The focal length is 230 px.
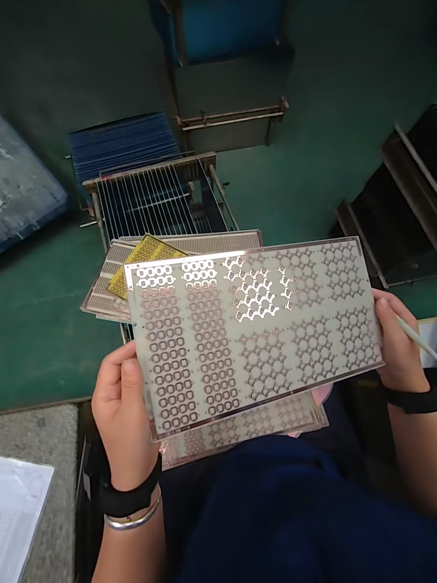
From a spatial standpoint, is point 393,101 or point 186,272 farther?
point 393,101

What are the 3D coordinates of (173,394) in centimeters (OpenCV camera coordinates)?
(-4.7, 10.9, 24.3)

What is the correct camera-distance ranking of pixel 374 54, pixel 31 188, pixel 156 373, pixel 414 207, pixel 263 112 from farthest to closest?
pixel 374 54 → pixel 263 112 → pixel 31 188 → pixel 414 207 → pixel 156 373

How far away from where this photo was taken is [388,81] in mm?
1367

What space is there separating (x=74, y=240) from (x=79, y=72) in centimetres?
133.5

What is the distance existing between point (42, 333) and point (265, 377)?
3.624 ft

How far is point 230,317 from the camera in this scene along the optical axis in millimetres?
269

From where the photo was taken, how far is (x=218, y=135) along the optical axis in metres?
1.248

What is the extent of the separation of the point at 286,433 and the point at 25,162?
1.483 meters

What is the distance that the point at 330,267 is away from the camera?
0.314 meters

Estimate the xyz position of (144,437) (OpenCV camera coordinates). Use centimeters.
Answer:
(-7.1, 14.0, 22.2)

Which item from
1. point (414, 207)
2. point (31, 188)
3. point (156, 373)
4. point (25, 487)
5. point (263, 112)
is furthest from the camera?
point (263, 112)

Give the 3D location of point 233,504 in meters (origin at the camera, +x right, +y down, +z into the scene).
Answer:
(0.018, 0.248, 0.270)

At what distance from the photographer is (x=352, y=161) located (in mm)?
1318

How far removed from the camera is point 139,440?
0.712 feet

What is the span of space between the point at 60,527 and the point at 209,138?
4.924 feet

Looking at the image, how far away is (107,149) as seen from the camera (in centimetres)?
88.8

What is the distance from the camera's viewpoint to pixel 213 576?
0.195 m

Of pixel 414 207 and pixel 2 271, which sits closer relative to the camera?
pixel 414 207

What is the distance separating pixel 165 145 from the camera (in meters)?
0.909

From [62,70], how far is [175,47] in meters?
1.256

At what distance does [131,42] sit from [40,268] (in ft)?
5.797

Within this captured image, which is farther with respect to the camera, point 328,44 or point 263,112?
point 328,44
